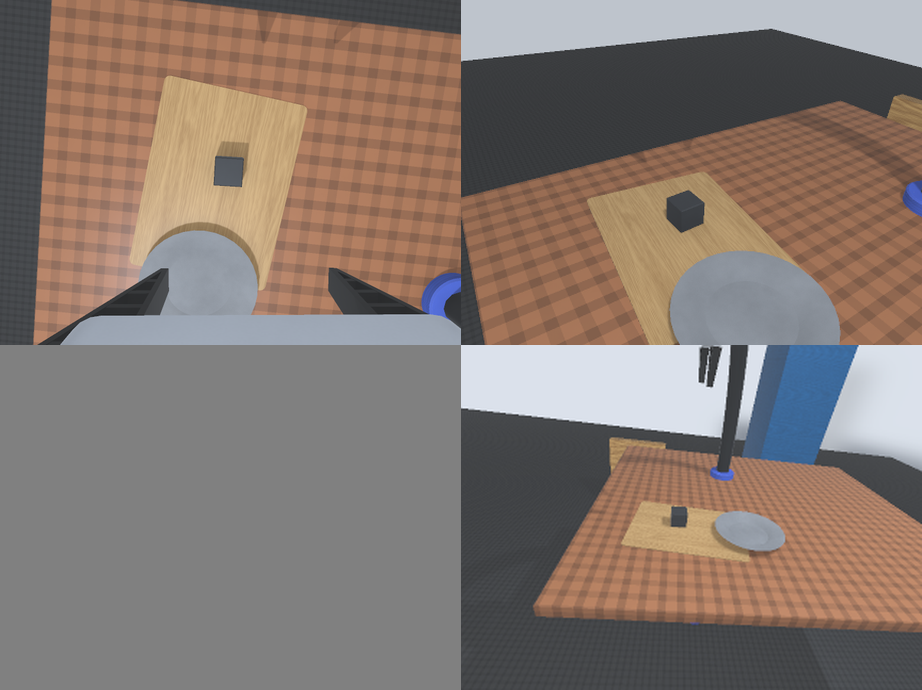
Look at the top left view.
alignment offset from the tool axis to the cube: 0 in left and 1 in up
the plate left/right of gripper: left
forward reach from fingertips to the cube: 11 in
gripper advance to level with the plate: 13 in
